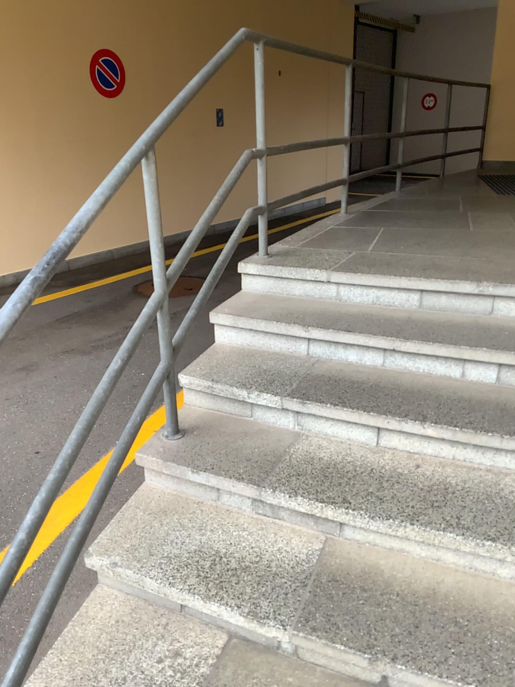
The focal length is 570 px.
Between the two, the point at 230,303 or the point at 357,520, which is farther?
the point at 230,303

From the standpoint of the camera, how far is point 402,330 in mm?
2158

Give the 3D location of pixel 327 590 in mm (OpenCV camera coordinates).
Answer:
(187, 673, 1504)

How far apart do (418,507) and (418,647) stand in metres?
0.37

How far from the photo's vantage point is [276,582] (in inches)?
60.4

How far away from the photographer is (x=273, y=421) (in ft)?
6.63

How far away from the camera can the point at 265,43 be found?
101 inches

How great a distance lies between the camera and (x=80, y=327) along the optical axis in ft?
14.7

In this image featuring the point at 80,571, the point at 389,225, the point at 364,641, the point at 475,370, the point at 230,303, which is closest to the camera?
the point at 364,641

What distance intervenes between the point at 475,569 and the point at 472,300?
1085 mm

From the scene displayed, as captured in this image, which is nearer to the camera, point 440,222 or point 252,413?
point 252,413

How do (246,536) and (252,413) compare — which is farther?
(252,413)

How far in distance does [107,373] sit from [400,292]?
1339 mm

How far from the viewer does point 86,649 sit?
1509 millimetres

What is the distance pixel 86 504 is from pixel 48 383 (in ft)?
6.89

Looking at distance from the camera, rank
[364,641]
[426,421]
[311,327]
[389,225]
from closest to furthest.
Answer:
[364,641] < [426,421] < [311,327] < [389,225]

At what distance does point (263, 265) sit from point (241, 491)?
1133 mm

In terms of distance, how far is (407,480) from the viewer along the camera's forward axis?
172 cm

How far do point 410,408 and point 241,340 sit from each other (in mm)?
777

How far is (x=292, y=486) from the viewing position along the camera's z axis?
1.73 metres

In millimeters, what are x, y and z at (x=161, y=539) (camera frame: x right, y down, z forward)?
(-285, 607, 1697)

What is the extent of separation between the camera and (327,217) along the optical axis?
3.39 m

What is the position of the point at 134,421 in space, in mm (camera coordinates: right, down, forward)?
(-381, 266, 1774)
